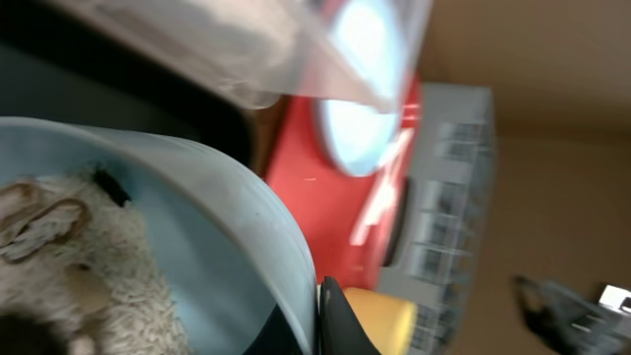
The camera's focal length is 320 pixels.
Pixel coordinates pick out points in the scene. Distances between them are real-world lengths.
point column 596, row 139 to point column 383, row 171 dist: 82.3cm
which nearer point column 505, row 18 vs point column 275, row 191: point column 275, row 191
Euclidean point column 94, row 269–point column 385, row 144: 34.8cm
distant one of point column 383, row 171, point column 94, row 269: point column 383, row 171
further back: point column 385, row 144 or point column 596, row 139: point column 596, row 139
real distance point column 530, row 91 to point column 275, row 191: 71.8cm
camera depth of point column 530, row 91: 71.5cm
